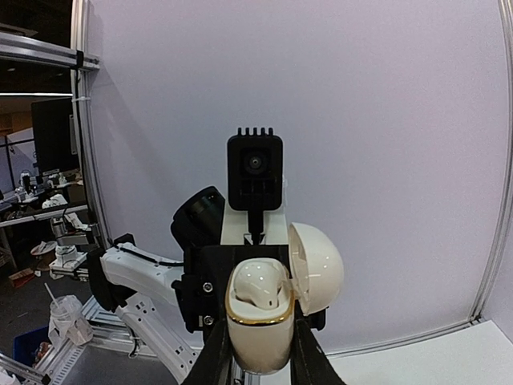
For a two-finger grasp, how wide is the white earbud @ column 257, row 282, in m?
The white earbud @ column 257, row 282: about 0.015 meters.
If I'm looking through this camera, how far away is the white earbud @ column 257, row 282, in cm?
I'd say 8.1 centimeters.
